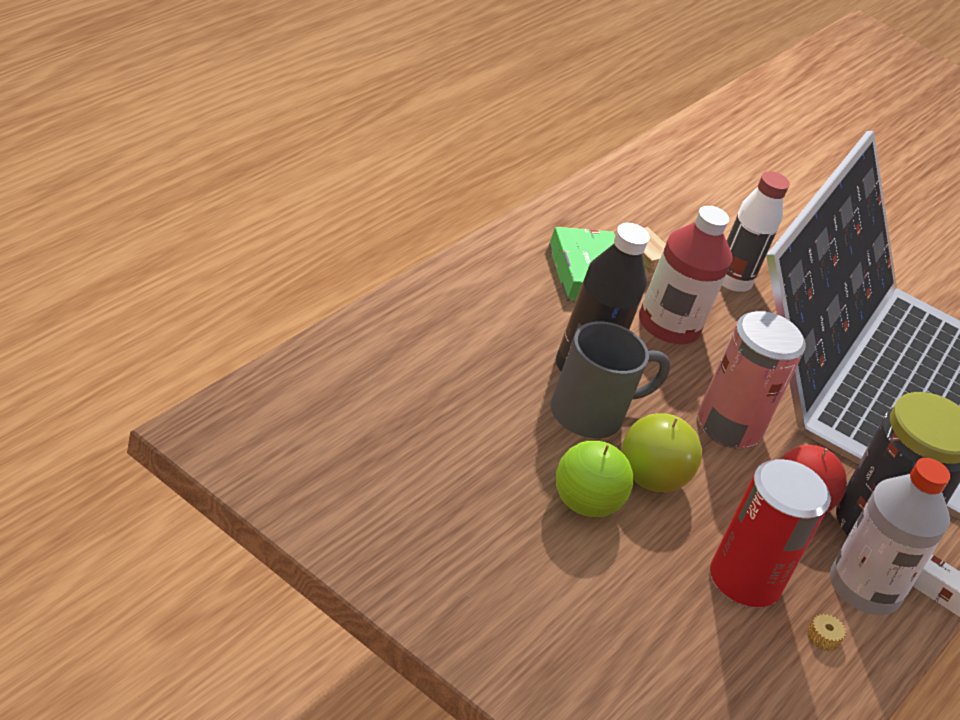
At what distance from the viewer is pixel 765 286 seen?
72.24 inches

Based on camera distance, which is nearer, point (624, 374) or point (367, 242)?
point (624, 374)

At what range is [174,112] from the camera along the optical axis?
9.527 feet

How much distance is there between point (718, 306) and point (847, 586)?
0.394 meters

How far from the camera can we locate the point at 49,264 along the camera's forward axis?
99.76 inches

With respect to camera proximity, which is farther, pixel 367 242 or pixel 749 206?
pixel 367 242

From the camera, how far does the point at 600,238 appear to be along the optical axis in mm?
1780

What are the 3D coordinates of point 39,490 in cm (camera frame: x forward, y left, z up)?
(220.0, 56.6, -16.8)

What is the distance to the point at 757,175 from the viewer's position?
78.81 inches

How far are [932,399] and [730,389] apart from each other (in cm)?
18.1

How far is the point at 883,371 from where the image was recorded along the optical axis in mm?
1749

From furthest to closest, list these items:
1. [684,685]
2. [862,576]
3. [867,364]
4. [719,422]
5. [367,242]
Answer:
[367,242]
[867,364]
[719,422]
[862,576]
[684,685]

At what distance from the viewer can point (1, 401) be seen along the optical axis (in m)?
2.301

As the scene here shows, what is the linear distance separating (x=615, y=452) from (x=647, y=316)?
0.896 feet

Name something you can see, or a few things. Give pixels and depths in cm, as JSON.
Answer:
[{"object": "laptop", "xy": [856, 315], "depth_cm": 176.5}]

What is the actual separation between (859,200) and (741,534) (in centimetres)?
48.8

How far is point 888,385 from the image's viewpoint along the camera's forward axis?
5.686 ft

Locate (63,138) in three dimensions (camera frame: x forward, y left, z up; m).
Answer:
(2.773, 0.675, 0.359)
